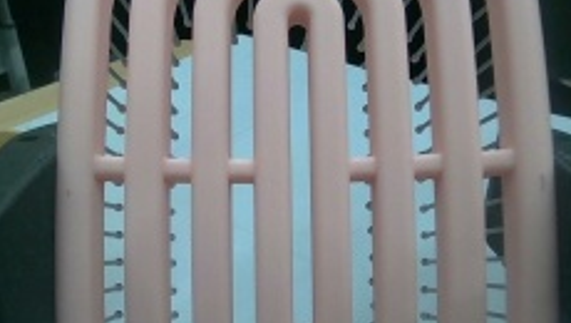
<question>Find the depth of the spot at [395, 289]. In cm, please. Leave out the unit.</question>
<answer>7.3</answer>
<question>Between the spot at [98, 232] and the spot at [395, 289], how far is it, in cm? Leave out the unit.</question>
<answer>4.2</answer>
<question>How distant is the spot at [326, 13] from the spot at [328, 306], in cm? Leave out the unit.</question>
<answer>4.3</answer>
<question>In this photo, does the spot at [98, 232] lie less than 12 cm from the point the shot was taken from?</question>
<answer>Yes</answer>
